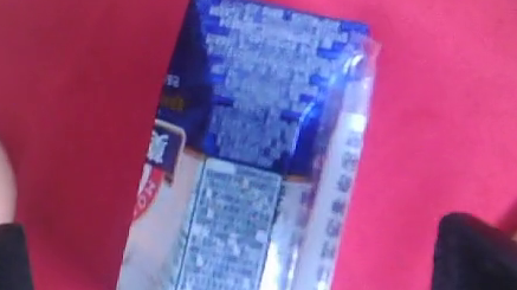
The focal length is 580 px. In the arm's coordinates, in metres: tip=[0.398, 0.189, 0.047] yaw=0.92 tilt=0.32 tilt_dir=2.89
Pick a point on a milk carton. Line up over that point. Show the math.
Milk carton: at (250, 194)
Where the gripper would land: (236, 245)
Offset right in the picture ≈ 0.002 m
Offset up in the picture ≈ 0.012 m
Picture right, in the arm's axes = (cos(yaw), sin(yaw)) = (cos(0.92), sin(0.92)) = (0.606, 0.796)
Picture up, in the arm's axes = (-sin(yaw), cos(yaw)) = (-0.796, 0.606)
Move = offset right × picture right + offset up × picture up = 0.002 × (0.606, 0.796) + 0.012 × (-0.796, 0.606) = (-0.008, 0.009) m
New position = tip + move = (0.398, 0.189) + (-0.008, 0.009) = (0.390, 0.198) m
Distance to move = √((-0.008)² + 0.009²) = 0.012 m
Already lined up (within 0.02 m)? 0.012 < 0.02, so yes
